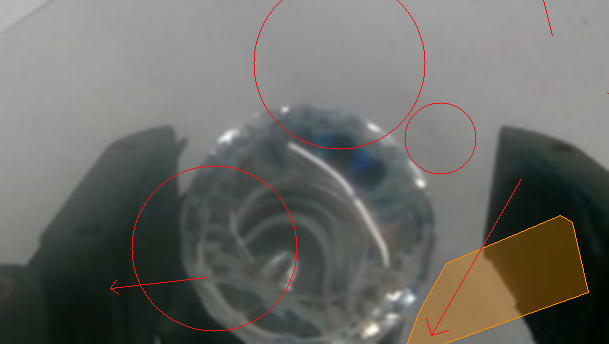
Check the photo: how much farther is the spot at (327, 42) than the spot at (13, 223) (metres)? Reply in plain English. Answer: 0.026 m farther.
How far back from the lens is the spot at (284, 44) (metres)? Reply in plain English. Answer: Depth: 0.168 m.
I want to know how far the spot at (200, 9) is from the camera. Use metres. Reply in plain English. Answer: Approximately 0.168 m.
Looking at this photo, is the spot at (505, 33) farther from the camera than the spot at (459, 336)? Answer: yes
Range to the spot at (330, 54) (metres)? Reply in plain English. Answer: Roughly 0.170 m from the viewpoint.
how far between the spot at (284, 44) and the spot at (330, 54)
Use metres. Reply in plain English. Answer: About 0.013 m, straight-line.
